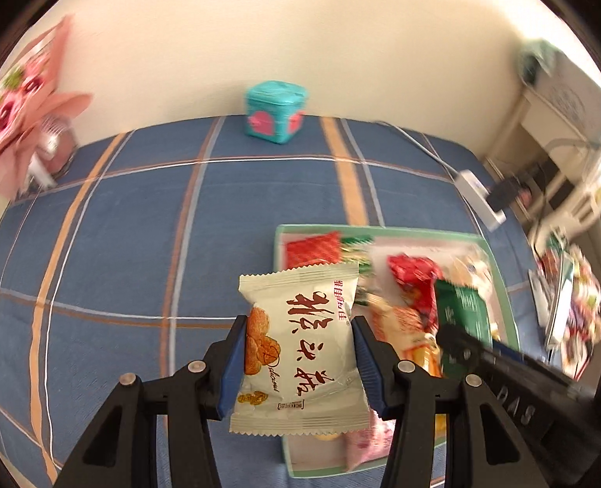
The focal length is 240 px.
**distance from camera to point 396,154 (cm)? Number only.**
38.5

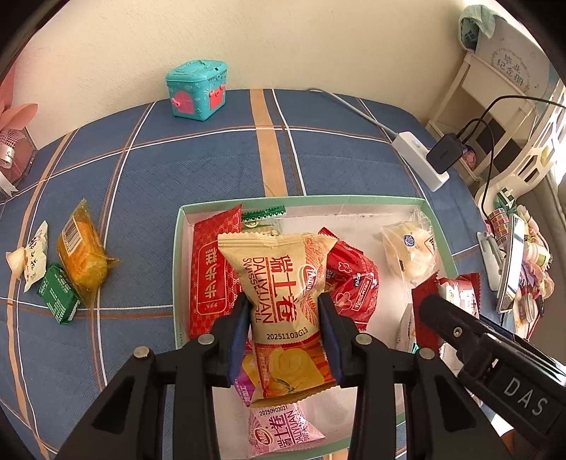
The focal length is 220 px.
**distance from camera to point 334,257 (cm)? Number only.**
16.8

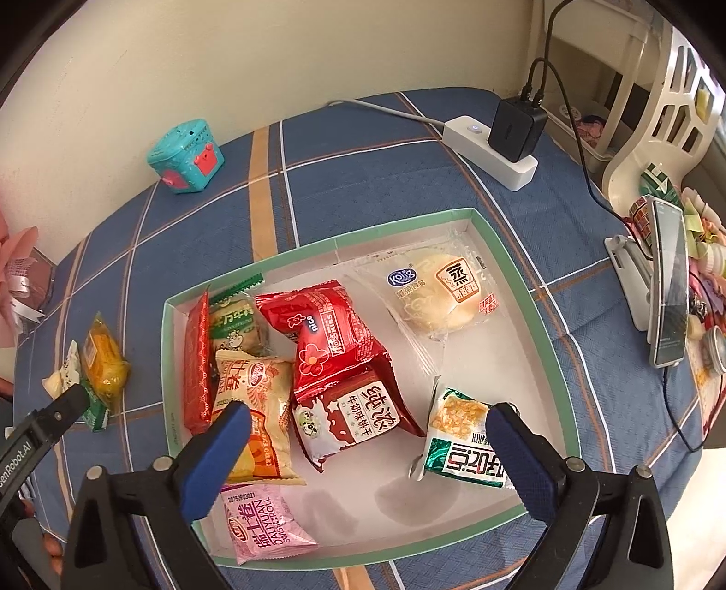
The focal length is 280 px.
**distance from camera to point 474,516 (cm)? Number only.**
14.1

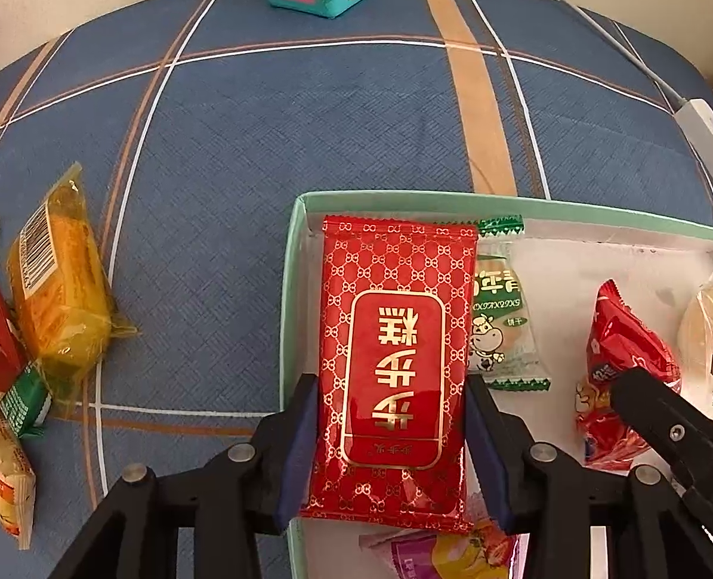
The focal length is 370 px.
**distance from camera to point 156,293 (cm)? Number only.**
15.7

